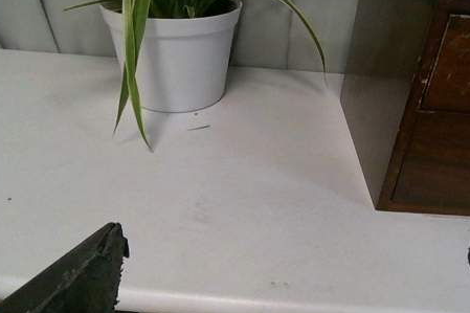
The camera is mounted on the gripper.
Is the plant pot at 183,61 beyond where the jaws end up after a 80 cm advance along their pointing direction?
no
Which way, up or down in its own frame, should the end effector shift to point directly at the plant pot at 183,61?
It's down.
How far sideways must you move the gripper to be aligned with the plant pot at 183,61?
Something like 9.6 cm to the left.
